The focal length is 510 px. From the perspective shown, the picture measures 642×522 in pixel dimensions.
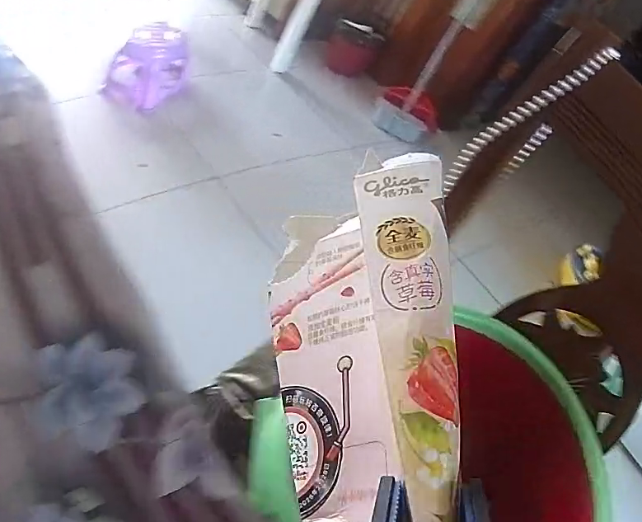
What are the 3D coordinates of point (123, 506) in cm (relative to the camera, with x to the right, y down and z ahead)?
(-9.4, 10.2, 19.7)

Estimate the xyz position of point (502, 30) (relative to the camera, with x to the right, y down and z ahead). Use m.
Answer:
(0.669, -0.975, 1.837)

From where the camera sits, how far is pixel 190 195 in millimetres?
1421

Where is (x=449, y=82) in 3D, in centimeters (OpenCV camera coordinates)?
(49.7, -77.2, 200.6)

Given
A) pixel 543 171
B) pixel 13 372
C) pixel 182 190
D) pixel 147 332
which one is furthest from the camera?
pixel 543 171

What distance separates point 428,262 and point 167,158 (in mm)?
1496

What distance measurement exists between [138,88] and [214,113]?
294 mm

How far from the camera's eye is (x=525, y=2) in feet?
5.713

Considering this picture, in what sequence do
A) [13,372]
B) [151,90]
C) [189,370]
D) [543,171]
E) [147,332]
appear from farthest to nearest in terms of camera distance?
[543,171]
[151,90]
[189,370]
[147,332]
[13,372]

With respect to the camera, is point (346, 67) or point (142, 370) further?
point (346, 67)

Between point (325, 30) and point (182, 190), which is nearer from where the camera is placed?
point (182, 190)

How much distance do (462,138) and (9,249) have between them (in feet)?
7.101

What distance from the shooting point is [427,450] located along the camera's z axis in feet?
0.355

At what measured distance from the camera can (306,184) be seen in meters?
1.626

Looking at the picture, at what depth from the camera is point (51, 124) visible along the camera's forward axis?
0.365m

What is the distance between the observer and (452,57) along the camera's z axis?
6.479 ft

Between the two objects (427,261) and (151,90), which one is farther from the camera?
(151,90)

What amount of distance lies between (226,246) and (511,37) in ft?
4.811

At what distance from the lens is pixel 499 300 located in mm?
1580

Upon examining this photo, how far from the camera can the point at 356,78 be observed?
7.433ft

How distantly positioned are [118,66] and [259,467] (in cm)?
169.2

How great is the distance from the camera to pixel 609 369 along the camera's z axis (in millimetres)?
357

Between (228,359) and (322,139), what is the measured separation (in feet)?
3.241
